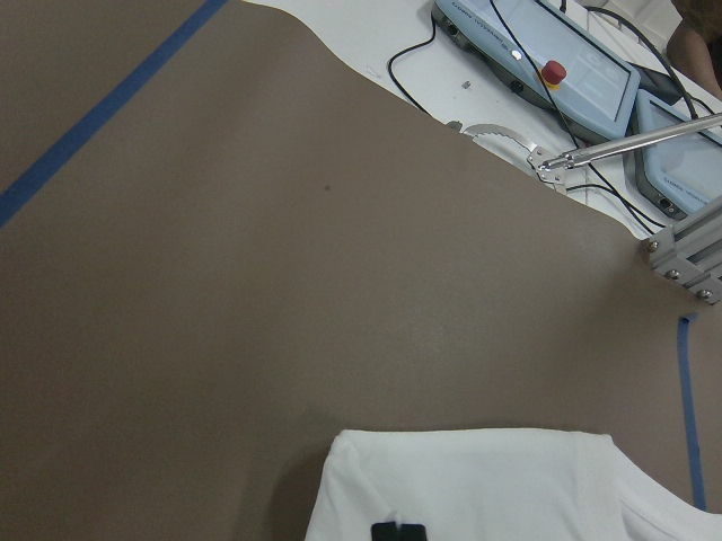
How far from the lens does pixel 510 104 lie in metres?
0.656

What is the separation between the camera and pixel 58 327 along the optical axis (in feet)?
0.684

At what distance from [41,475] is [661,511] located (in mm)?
306

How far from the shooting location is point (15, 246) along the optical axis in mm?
217

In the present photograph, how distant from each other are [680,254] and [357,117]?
0.841 ft

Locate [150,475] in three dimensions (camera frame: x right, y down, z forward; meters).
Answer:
(-0.079, 0.075, 0.196)

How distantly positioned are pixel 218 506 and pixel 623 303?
0.303m

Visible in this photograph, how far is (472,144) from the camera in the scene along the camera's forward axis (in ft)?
1.285

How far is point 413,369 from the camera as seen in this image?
0.885ft

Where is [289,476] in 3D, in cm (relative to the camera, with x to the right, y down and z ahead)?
(-3.0, 8.4, 21.7)

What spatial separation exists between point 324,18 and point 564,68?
1.089 feet

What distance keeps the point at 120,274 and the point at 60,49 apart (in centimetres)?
13.9

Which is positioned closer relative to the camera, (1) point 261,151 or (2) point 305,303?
(2) point 305,303

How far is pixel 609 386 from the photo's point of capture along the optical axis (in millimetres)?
324

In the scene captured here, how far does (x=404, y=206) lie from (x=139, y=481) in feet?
0.687

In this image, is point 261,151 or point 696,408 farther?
point 696,408

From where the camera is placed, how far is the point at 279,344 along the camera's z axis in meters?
0.245

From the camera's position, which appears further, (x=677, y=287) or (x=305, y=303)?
(x=677, y=287)

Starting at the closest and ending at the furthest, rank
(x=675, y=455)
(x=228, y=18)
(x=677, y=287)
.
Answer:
1. (x=675, y=455)
2. (x=228, y=18)
3. (x=677, y=287)

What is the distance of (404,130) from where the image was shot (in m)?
0.366

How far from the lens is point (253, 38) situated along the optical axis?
346 millimetres

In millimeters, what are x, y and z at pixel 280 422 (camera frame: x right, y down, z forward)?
(-35, 64, 227)

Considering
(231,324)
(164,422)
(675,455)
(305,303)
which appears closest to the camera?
(164,422)
